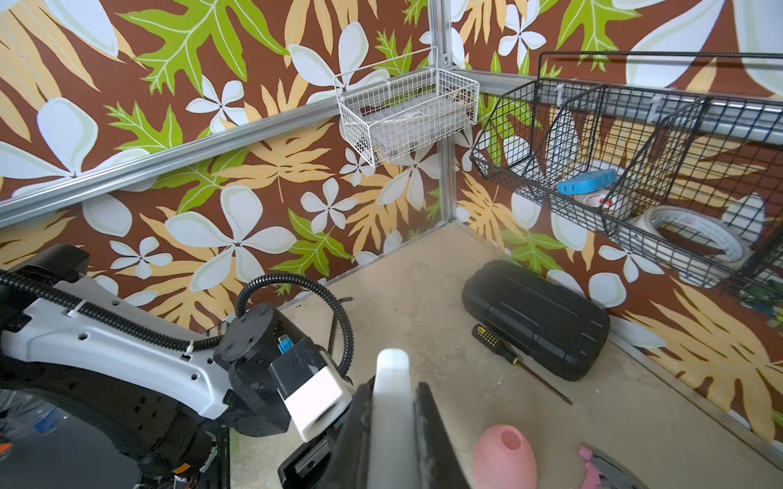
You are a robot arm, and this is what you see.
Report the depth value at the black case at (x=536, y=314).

It's roughly 51.3cm from the lens.

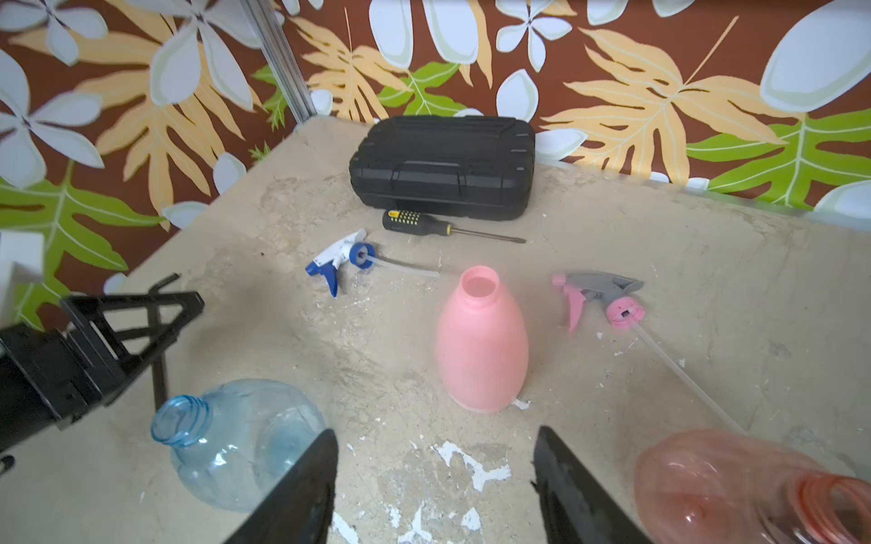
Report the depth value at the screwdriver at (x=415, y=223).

It's roughly 40.2cm from the lens.

